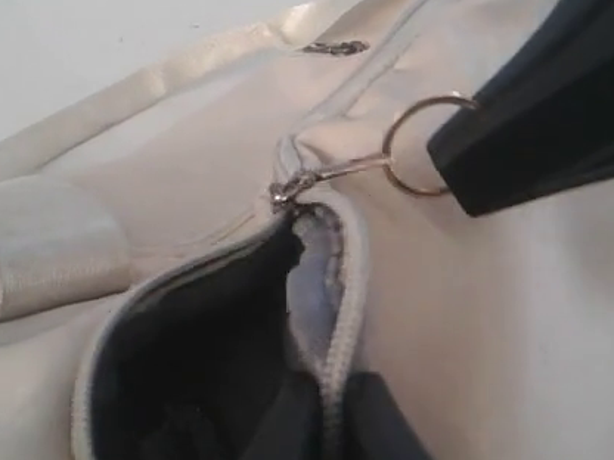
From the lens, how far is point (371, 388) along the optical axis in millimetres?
108

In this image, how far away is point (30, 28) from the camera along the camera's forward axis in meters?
0.410

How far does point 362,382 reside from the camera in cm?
11.0

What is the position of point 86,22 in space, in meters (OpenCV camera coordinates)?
(-0.127, -0.120, 0.425)

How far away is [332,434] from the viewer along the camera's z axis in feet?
0.340

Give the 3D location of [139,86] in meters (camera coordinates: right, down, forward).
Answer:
(-0.089, -0.076, 0.388)

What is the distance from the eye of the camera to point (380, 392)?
0.106 metres

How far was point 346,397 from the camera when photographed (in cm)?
10.5

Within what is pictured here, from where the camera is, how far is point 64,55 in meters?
0.403

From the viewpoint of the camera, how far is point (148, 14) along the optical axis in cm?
44.5

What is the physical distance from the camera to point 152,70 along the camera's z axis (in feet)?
1.313
